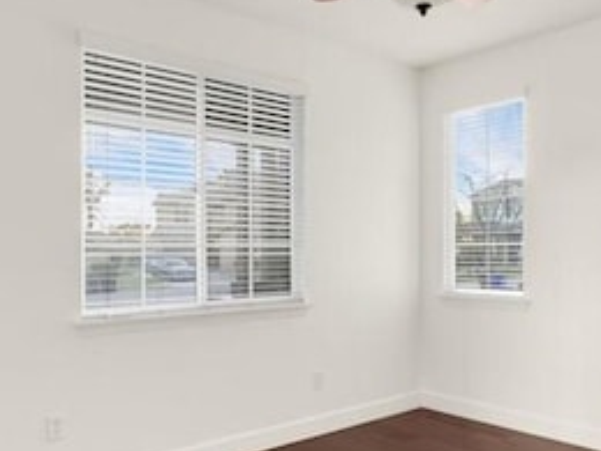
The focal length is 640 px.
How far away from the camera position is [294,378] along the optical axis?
4259 millimetres

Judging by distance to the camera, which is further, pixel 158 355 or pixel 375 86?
pixel 375 86

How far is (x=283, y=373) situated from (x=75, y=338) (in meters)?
1.42

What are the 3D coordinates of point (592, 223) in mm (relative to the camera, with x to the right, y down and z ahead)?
(1903, -6, 4039)

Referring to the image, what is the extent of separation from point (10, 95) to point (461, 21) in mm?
2694

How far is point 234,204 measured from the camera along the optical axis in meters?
4.08

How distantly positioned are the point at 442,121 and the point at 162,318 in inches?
108

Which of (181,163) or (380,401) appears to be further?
(380,401)

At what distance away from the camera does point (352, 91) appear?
473cm

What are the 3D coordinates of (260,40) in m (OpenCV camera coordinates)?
(-0.25, -1.16, 4.17)

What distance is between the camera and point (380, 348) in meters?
4.85

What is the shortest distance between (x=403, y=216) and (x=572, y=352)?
1671 mm

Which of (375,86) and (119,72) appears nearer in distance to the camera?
(119,72)

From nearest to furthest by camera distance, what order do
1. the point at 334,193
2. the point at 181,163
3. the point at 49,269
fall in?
the point at 49,269, the point at 181,163, the point at 334,193

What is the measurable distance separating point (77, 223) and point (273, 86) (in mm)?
1605

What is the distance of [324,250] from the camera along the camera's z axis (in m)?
4.48

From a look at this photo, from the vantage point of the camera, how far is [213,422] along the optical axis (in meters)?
3.82

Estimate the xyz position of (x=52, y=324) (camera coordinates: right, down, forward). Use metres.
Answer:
(-1.24, 0.51, 3.24)

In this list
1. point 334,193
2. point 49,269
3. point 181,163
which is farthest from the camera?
point 334,193

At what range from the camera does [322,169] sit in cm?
450

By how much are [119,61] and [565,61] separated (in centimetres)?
282

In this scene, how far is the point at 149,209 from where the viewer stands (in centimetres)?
366

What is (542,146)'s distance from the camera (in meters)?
4.35
